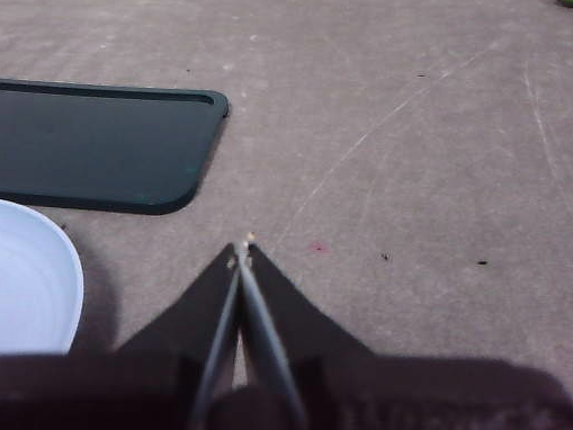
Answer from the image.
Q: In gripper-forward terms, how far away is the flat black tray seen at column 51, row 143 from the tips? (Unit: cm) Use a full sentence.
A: Looking down the gripper's axis, the fingertips are behind the flat black tray seen at column 51, row 143 by 26.7 centimeters.
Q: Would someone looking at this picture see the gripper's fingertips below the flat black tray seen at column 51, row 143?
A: Yes.
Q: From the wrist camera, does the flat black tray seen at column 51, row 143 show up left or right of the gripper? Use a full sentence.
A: Relative to the end effector, the flat black tray seen at column 51, row 143 falls on the left.
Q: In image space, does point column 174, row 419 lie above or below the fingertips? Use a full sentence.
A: Point column 174, row 419 appears below the fingertips in the picture.
